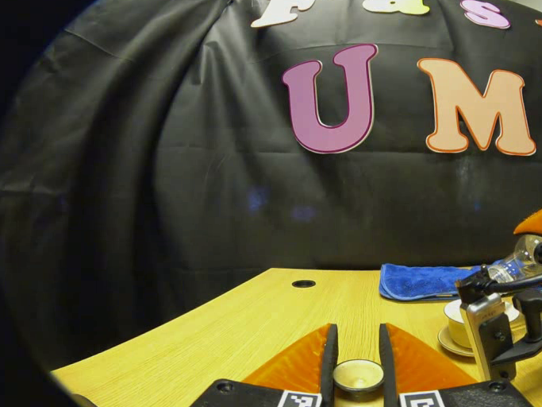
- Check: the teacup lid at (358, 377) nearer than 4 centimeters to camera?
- no
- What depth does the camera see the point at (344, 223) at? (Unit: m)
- 0.618 meters
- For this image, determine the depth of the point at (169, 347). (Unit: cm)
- 25.6 centimeters
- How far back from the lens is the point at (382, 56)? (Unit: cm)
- 53.3 centimeters
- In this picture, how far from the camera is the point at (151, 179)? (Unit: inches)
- 24.1 inches
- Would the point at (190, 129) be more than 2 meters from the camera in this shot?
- no
